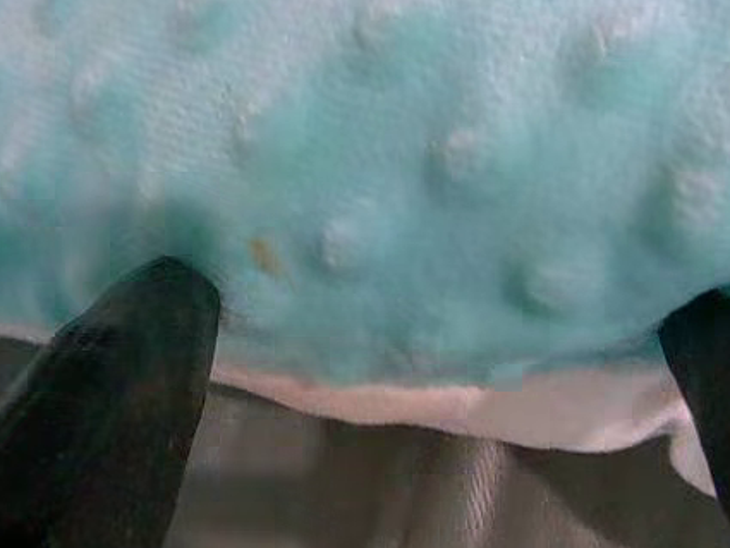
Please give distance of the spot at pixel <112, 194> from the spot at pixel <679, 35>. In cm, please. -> They're about 7.4 cm apart.
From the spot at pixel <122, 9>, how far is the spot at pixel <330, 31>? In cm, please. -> Roughly 3.4 cm in a straight line.
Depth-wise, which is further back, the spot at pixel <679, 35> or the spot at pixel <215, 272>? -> I think the spot at pixel <215, 272>.
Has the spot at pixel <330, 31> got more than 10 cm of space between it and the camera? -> No.
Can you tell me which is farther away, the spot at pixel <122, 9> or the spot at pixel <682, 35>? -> The spot at pixel <122, 9> lies farther out.
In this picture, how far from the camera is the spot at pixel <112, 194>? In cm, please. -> 9.7 cm from the camera.
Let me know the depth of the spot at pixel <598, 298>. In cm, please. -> Around 8.1 cm.
